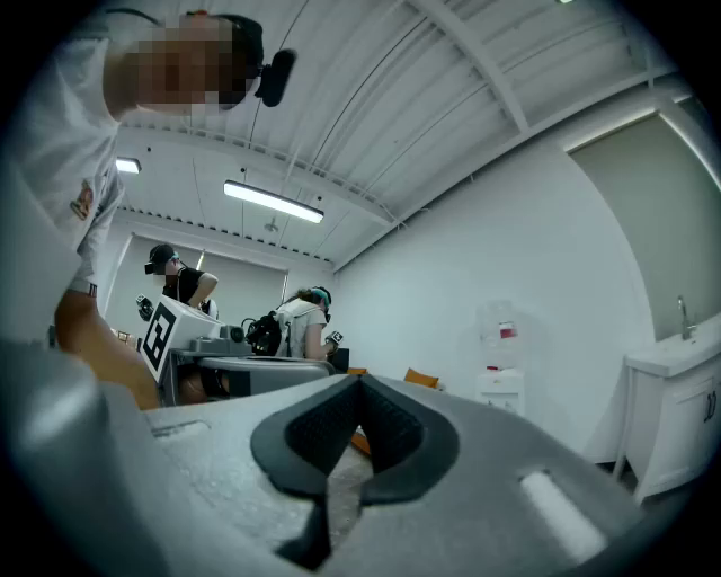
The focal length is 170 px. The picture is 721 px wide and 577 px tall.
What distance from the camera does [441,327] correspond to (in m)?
1.597

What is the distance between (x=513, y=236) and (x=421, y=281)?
3.446 ft

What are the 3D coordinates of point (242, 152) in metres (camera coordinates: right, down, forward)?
(-1.280, -1.434, 1.296)

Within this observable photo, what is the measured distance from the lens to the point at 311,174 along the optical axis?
5.643 ft

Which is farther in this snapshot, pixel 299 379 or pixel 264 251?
pixel 264 251

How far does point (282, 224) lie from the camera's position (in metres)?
2.628

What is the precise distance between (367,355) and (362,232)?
202.4cm

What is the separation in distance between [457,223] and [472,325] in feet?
3.535

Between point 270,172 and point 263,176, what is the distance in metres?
0.388

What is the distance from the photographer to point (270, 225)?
6.700 ft

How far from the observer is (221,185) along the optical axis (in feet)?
5.668

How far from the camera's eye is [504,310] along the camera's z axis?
3.136 feet

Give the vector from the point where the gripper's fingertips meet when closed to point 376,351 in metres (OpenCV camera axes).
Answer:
(0.197, 0.834, 2.175)

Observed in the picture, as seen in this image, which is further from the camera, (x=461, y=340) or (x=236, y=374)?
(x=461, y=340)

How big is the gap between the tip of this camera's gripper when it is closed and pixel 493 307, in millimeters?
1285

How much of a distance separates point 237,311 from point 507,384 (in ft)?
12.407

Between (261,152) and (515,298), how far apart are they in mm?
2834

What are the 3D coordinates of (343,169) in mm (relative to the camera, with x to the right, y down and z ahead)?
(-236, -1378, 1749)

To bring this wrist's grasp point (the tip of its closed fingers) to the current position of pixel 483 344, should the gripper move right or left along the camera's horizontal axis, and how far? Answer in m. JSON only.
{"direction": "right", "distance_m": 0.857}

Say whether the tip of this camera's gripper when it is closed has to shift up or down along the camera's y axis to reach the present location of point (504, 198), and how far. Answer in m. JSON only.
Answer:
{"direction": "up", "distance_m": 0.897}

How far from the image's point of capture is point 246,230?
2.686 meters

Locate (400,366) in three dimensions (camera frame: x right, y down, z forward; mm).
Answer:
(441, 941, 1884)

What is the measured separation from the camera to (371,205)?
2174 mm

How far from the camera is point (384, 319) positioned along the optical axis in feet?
7.523

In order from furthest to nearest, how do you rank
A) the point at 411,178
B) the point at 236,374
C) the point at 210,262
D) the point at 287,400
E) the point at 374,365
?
the point at 210,262
the point at 374,365
the point at 411,178
the point at 236,374
the point at 287,400

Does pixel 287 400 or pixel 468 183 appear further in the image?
pixel 468 183

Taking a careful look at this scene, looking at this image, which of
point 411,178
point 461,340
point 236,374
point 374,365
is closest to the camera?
point 236,374
